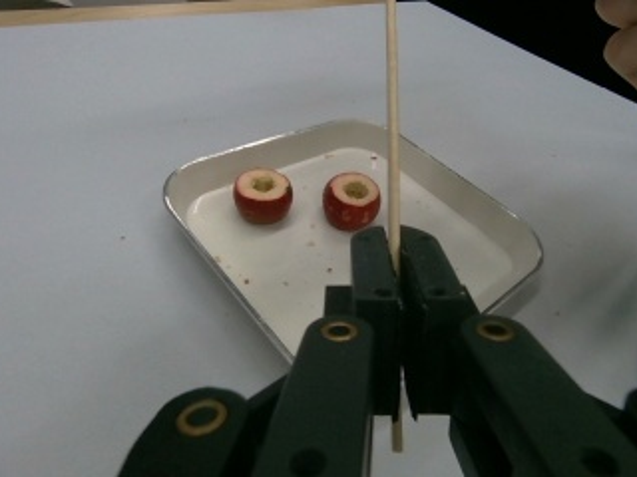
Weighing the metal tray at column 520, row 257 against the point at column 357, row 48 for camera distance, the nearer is the metal tray at column 520, row 257.
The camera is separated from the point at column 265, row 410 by 6.5cm.
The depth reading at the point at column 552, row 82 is 43.9cm.
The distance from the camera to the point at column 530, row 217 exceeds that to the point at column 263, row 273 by 6.3cm.
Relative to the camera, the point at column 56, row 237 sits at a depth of 20.2cm.
